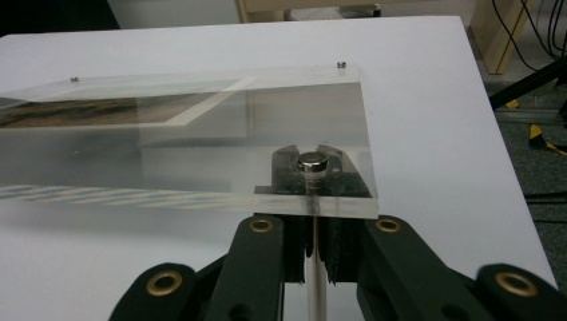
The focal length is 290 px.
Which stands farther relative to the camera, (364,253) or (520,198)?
(520,198)

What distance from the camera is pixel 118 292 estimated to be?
0.15 metres

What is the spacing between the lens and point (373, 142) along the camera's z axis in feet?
0.66

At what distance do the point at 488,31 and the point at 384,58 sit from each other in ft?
4.61

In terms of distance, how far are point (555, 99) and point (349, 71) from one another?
56.68 inches

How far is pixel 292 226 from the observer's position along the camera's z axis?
7.8 cm

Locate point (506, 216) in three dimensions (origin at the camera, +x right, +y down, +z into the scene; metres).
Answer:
(0.114, 0.029, 0.147)

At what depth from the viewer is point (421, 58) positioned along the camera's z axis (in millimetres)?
272

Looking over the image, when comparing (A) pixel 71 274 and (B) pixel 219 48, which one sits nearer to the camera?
(A) pixel 71 274

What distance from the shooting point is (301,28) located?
0.37 metres

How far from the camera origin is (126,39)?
1.452 ft

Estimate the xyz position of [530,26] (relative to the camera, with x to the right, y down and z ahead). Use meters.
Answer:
(1.079, -0.585, 1.261)

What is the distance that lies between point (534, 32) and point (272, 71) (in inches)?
61.12

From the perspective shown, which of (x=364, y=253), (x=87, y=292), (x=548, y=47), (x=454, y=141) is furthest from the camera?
(x=548, y=47)

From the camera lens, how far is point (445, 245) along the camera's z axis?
141 millimetres

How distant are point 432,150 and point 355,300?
0.371 feet

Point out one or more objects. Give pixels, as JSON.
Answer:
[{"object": "cap", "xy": [312, 162]}]

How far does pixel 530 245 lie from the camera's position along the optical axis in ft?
0.44
